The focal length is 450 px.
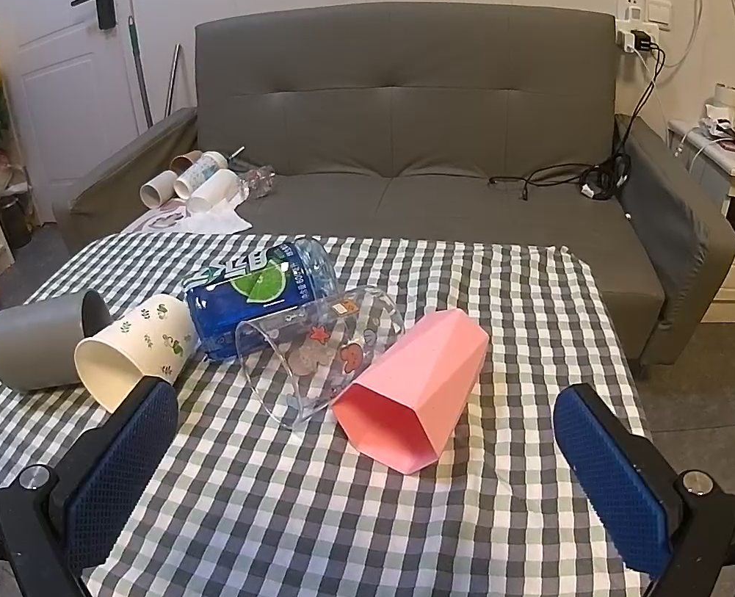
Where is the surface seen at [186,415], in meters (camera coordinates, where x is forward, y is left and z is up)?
(0.292, 0.126, -0.084)

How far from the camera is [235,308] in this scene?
0.307 m

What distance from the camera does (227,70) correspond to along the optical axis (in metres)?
1.114

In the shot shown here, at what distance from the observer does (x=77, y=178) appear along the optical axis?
5.182ft

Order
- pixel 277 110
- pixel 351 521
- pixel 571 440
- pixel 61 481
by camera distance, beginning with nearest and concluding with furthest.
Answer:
pixel 61 481, pixel 571 440, pixel 351 521, pixel 277 110

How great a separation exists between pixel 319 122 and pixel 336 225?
1.202 ft

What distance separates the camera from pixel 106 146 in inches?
57.47

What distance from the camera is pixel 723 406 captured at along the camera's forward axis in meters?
0.791

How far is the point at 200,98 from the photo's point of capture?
3.823 feet

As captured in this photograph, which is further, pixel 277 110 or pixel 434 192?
pixel 277 110

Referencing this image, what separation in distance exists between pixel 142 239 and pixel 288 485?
38.8 cm

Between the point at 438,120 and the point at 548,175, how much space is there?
0.311m

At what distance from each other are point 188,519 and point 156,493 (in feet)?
0.097

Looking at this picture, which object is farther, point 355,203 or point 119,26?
point 119,26

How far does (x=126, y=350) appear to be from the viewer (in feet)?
0.838

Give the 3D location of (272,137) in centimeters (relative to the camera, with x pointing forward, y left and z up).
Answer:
(116.4, 26.1, 43.6)

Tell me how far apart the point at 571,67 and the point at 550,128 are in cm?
17.1

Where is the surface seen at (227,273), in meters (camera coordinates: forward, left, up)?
(0.313, 0.100, 0.017)

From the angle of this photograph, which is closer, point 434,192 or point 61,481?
point 61,481

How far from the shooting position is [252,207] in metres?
1.024

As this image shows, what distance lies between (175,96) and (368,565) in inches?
58.34

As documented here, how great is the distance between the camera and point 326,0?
1042 millimetres

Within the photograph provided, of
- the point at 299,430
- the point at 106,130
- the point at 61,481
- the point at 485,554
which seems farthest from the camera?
the point at 106,130
